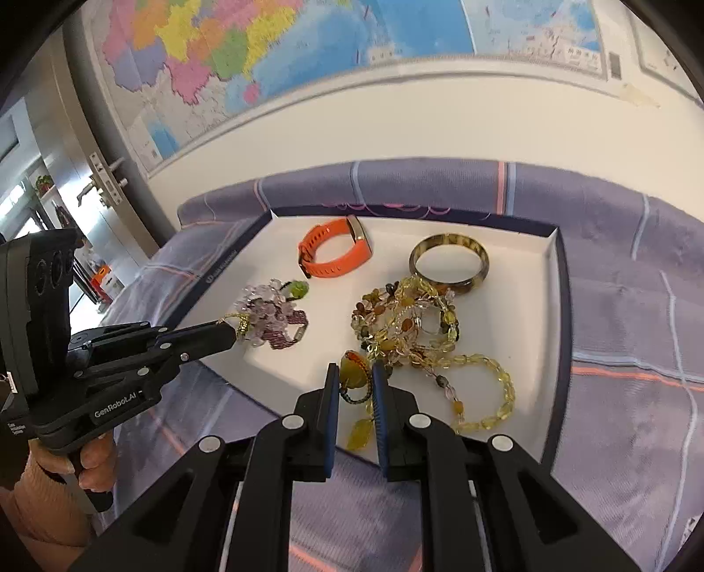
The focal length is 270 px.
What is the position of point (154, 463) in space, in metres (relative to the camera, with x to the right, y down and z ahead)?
(-0.163, 0.130, 0.147)

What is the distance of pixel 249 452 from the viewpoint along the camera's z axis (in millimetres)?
69

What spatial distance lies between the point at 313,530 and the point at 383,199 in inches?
12.05

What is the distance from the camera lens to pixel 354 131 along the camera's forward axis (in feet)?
0.865

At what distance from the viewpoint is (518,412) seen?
0.380 ft

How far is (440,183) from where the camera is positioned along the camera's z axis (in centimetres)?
24.5

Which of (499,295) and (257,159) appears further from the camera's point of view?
(257,159)

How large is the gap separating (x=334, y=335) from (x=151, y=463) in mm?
193

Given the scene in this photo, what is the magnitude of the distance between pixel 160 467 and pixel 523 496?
0.234 m

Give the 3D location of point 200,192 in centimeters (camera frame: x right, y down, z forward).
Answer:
(-32.4, -23.9, 47.1)

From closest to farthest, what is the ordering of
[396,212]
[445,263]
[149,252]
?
[445,263], [396,212], [149,252]

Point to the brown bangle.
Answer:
(449, 264)

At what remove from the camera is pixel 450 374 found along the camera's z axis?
0.143 m

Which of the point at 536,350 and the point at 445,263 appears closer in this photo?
the point at 536,350

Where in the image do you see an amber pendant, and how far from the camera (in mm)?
[354, 372], 125 mm

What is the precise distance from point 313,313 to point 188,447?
0.145 m

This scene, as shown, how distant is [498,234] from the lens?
7.23 inches

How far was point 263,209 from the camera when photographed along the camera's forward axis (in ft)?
1.272

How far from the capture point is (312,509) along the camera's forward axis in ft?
0.372
